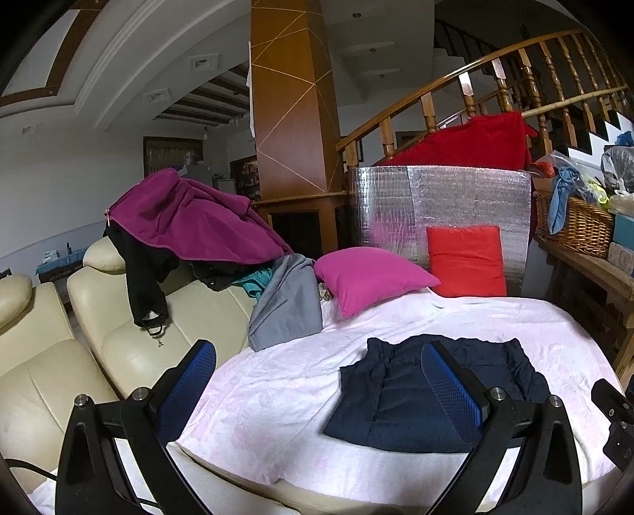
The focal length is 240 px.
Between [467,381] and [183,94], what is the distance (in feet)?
11.65

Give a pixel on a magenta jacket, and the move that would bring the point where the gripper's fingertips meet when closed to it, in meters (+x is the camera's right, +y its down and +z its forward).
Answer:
[191,222], offset (-0.380, -0.176, 0.514)

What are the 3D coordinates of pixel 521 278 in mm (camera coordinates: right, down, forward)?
(1065, 45, 945)

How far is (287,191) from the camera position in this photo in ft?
3.69

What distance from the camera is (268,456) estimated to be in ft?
1.20

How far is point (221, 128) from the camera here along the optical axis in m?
4.00

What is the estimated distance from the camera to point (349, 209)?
125.9 cm

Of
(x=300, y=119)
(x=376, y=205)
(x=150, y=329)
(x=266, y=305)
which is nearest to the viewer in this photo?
(x=150, y=329)

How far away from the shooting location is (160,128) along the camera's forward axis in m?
2.79

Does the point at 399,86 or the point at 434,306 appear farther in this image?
the point at 399,86

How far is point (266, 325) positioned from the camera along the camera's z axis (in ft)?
2.54

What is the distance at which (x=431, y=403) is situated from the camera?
1.313 ft

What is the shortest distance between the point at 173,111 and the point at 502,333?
14.339ft

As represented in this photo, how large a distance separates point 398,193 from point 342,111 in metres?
3.18

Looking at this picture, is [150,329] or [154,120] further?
[154,120]

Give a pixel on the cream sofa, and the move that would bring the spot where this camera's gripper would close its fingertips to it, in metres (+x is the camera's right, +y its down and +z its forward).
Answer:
(131, 349), offset (-0.467, 0.164, 0.319)

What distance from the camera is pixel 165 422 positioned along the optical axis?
0.200 ft

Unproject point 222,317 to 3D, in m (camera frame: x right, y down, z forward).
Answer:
(-0.300, 0.149, 0.707)

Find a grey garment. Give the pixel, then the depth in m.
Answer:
(290,302), 0.843 m

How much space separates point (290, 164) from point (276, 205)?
21.2 centimetres
